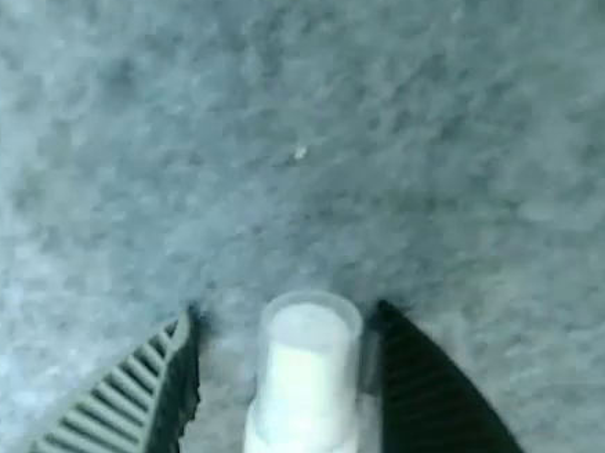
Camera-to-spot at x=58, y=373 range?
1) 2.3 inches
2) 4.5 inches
2
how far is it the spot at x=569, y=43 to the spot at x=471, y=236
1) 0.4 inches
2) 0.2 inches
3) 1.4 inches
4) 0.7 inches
3
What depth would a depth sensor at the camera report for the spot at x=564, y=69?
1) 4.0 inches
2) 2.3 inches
1
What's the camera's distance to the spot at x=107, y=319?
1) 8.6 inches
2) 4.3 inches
2
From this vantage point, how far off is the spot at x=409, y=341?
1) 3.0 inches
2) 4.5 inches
2
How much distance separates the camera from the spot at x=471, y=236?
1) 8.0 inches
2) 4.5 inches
2
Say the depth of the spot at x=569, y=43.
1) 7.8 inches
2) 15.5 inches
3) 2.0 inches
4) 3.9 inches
4
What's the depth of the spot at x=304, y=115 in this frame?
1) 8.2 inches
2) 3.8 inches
2
